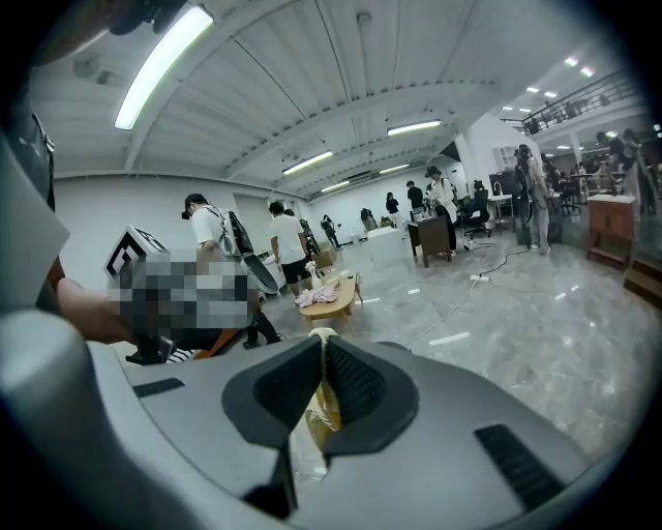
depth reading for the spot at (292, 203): 525 cm.
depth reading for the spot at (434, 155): 426 cm.
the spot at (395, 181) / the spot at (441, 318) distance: 497 cm.
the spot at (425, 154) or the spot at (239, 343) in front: The spot at (239, 343).
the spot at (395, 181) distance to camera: 478 cm.
